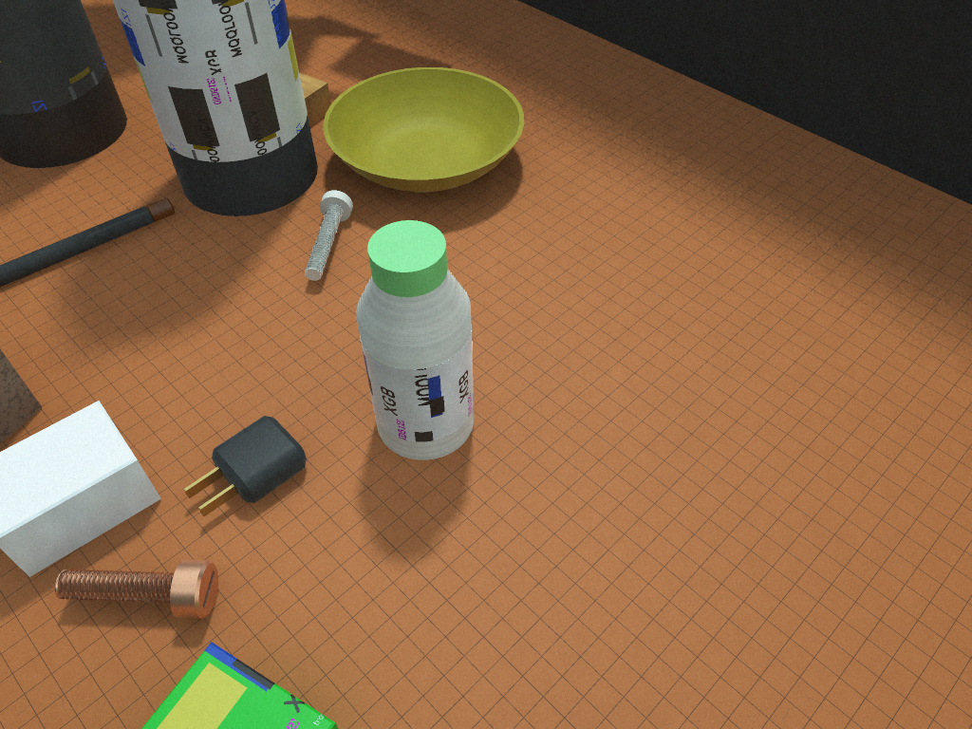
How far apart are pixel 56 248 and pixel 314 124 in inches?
7.52

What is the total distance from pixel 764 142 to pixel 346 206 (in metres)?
0.287

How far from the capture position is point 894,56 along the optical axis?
476 millimetres

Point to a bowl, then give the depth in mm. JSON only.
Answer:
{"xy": [423, 127], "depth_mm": 542}

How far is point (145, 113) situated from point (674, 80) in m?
0.388

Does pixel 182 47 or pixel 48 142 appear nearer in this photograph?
pixel 182 47

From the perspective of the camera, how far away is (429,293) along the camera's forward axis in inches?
11.95

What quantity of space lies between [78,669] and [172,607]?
0.045m

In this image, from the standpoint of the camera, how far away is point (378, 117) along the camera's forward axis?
21.08 inches

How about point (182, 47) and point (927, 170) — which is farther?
point (927, 170)

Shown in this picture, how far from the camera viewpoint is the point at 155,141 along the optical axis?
540 mm

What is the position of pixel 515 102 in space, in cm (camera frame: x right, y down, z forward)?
(2.0, -17.2, 51.2)

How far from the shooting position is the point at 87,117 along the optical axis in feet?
1.686

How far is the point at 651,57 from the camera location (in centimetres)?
60.6

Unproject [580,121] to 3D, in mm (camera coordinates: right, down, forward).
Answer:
(67, -171, 553)

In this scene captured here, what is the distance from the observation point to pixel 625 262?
45.8cm

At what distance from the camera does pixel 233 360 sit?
41.1 centimetres

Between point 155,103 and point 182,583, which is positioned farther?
point 155,103

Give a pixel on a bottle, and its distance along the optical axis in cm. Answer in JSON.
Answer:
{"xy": [417, 343], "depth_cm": 31.0}
